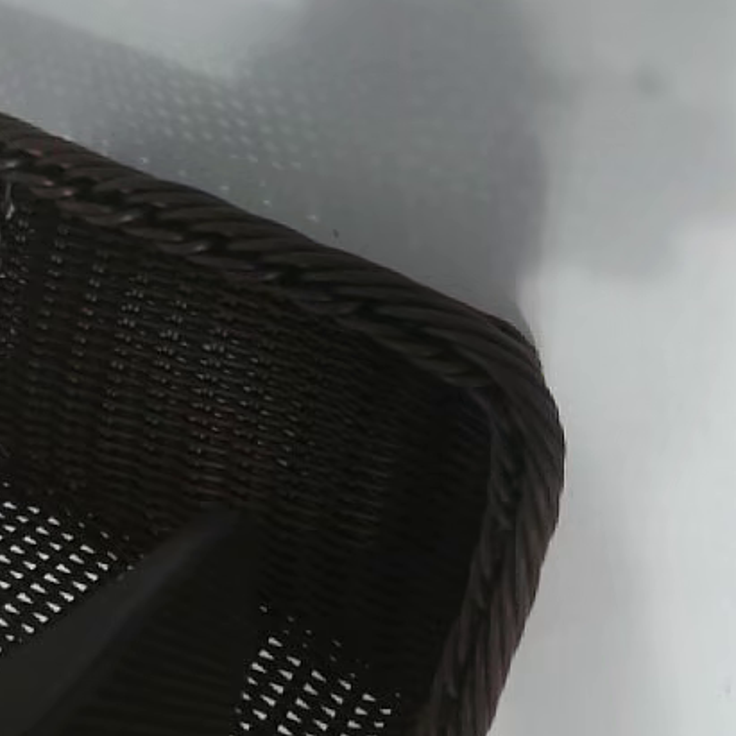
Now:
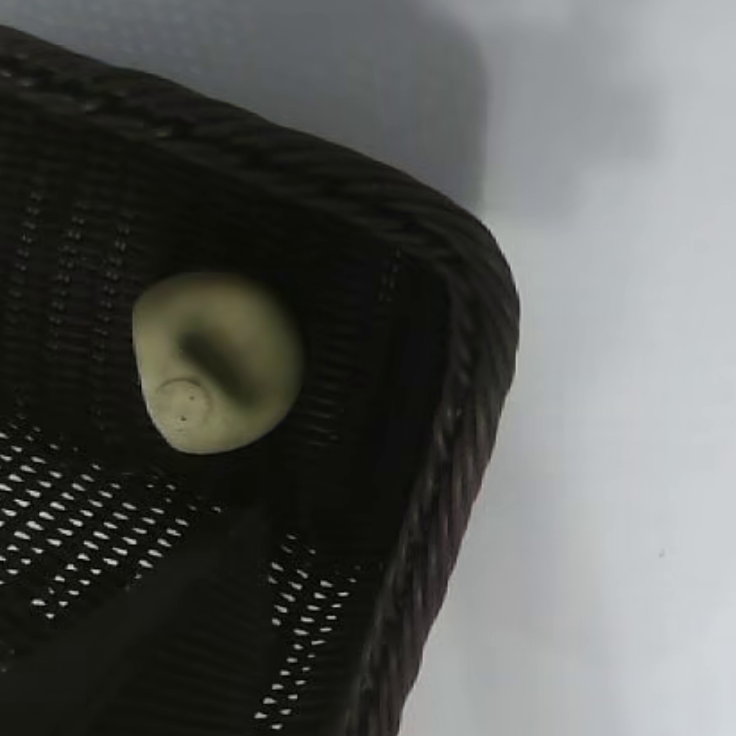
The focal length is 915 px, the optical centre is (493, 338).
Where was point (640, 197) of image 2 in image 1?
[709, 293]
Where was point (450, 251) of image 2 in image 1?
[490, 382]
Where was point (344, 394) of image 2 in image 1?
[393, 493]
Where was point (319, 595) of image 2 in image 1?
[361, 707]
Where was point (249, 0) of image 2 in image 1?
[310, 86]
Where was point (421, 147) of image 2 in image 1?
[479, 236]
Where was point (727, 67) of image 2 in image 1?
out of view
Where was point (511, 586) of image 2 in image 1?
[566, 702]
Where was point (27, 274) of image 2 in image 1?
[84, 360]
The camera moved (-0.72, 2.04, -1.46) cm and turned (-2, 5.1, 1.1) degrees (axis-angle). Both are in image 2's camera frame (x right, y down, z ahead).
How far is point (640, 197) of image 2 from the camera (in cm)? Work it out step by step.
Same point in image 1: (709, 293)
Lens distortion: small
With the camera's turn undone = (709, 293) rotated by (2, -5.1, -1.1) degrees = (624, 259)
Parallax in y = 259 - 197 = 62 px
Pixels from centre = 259 - 338 = -79 px
Depth = (focal length × move down - pixels from centre × move ahead) / parallax = (915 × 2.04 - (-79) × (-1.46)) / 62 = (1866.6 - 115.34) / 62 = 1751.26 / 62 = 28.2 cm
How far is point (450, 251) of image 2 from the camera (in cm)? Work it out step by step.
Same point in image 1: (490, 382)
Lens distortion: small
With the camera's turn undone = (490, 382) rotated by (2, -5.1, -1.1) degrees = (409, 351)
Parallax in y = 351 - 251 = 100 px
Pixels from centre = 351 - 338 = 13 px
Depth = (focal length × move down - pixels from centre × move ahead) / parallax = (915 × 2.04 - 13 × (-1.46)) / 100 = (1866.6 - (-18.98)) / 100 = 1885.58 / 100 = 18.9 cm
